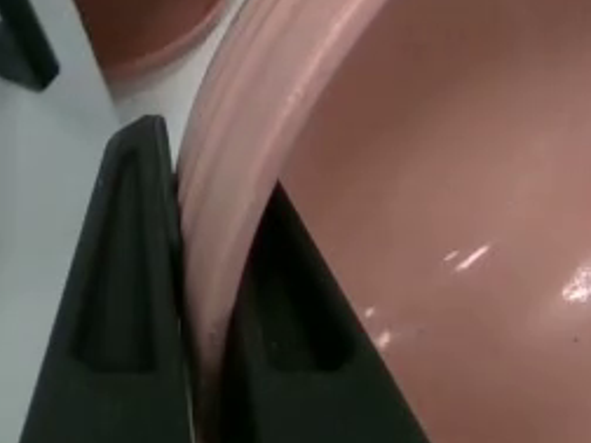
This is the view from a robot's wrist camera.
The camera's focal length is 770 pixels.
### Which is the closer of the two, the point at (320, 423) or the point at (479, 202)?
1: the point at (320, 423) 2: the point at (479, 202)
1

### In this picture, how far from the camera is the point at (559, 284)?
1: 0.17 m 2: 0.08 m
1

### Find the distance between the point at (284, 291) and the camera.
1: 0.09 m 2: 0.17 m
1

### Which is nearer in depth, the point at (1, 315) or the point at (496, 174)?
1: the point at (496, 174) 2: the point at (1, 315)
1

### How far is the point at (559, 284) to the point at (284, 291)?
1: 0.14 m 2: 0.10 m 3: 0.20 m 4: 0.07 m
2

